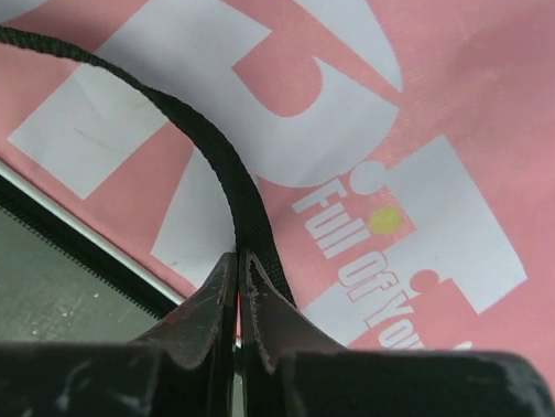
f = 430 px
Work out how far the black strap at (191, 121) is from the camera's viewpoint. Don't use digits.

thirteen centimetres

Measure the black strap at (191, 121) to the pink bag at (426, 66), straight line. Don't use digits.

eight centimetres

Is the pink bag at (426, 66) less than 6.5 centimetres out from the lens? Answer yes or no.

no

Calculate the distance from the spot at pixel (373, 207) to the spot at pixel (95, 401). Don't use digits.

thirteen centimetres

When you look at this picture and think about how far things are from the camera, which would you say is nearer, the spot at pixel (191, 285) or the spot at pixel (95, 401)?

the spot at pixel (95, 401)

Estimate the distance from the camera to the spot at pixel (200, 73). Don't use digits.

twelve centimetres

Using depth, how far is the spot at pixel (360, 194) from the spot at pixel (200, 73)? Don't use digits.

seven centimetres

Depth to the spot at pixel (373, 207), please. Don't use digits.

sixteen centimetres

